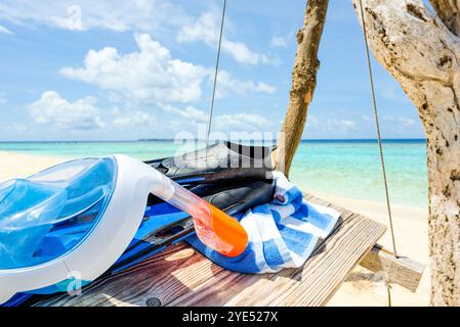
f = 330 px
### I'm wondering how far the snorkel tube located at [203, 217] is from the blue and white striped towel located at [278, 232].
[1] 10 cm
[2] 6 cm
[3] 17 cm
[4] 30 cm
3

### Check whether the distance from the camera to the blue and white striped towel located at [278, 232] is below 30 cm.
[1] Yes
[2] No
2

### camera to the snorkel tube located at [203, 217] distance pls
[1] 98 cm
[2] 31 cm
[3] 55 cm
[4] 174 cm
3

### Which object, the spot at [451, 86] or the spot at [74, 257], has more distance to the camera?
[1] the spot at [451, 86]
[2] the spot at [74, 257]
1

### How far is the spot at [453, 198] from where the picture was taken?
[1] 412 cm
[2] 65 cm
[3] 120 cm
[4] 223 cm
2

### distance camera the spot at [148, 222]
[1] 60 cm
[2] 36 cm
1

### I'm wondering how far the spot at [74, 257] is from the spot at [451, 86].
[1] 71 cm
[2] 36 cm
1

